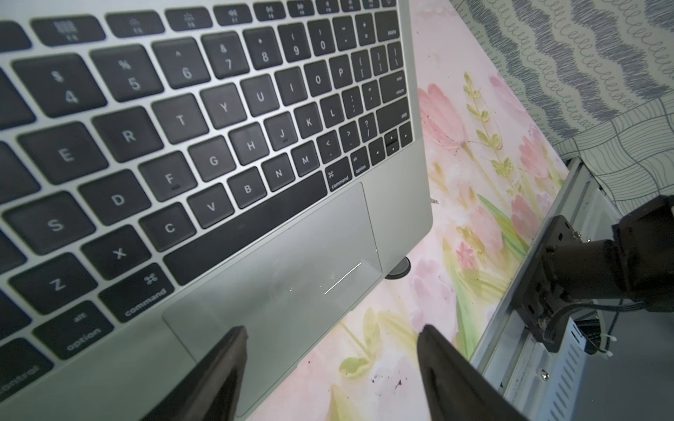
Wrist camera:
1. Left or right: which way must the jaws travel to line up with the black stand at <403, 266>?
Right.
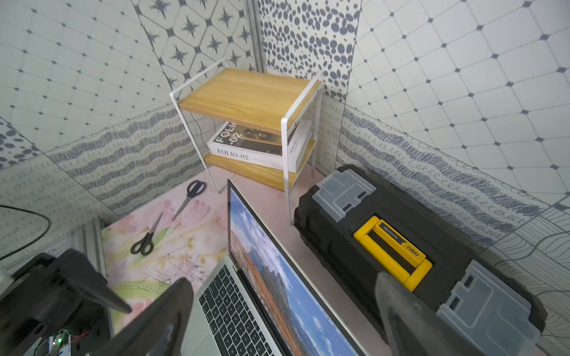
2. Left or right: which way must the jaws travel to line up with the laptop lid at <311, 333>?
Right.
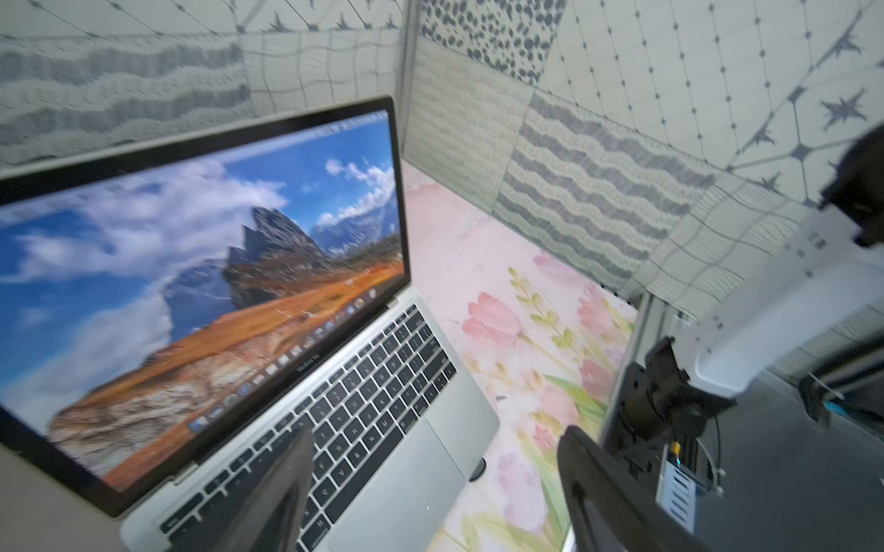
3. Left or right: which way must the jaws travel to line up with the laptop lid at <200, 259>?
Left.
